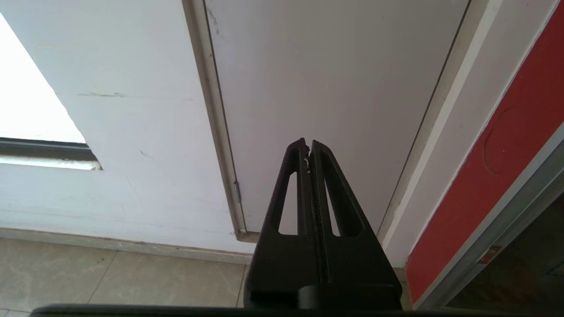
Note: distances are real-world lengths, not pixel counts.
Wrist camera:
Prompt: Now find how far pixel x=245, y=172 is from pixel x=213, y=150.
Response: 137mm

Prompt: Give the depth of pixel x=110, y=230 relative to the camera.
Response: 1196mm

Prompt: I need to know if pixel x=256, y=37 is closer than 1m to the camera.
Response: Yes

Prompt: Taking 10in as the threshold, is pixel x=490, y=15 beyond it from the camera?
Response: Yes

